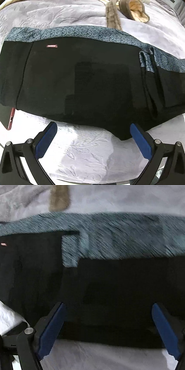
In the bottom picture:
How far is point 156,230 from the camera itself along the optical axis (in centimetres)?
15.0

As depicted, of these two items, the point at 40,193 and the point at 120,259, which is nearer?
the point at 120,259

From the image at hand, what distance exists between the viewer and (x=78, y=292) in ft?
0.61

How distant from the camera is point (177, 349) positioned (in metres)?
0.06

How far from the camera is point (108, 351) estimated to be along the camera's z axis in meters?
0.17

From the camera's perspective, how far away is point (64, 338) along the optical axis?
19.2 cm

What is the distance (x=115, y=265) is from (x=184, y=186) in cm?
16.9

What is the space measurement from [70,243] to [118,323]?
0.427 feet

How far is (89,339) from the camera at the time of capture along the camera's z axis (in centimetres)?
17.6

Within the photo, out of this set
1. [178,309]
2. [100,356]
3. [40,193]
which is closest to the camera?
[178,309]

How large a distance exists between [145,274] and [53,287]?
137mm

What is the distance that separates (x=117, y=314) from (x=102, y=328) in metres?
0.03

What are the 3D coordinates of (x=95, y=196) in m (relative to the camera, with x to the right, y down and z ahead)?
(0.002, -0.137, 0.194)

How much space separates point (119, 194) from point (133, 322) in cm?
19.3

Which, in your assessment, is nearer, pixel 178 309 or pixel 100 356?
pixel 178 309

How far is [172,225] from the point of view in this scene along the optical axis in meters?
0.14

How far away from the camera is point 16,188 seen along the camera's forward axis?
0.24 metres

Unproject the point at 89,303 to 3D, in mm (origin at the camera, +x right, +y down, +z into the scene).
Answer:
(-4, 36, 178)

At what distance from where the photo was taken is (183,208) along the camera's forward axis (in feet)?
0.47

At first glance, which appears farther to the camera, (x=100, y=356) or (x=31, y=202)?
(x=31, y=202)

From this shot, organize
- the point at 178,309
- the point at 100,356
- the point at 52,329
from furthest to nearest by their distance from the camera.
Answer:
the point at 100,356
the point at 178,309
the point at 52,329

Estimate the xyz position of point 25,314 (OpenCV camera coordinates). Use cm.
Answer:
(-12.8, 7.1, 22.0)

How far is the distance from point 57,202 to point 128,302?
0.21 metres
